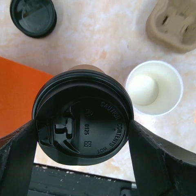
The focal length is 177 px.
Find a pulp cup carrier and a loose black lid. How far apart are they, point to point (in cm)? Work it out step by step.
Pulp cup carrier: pixel (182, 22), depth ≈ 34.8 cm
Loose black lid: pixel (33, 16), depth ≈ 37.6 cm
Offset across the image ≈ 30.6 cm
Depth offset = 37.6 - 34.8 = 2.8 cm
Distance = √(offset across the image² + depth offset²) = √(30.6² + 2.8²) = 30.7 cm
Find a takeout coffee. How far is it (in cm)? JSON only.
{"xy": [84, 106], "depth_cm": 13.2}
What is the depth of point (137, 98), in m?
0.366
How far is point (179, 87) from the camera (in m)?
0.273
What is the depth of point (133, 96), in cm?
36.8
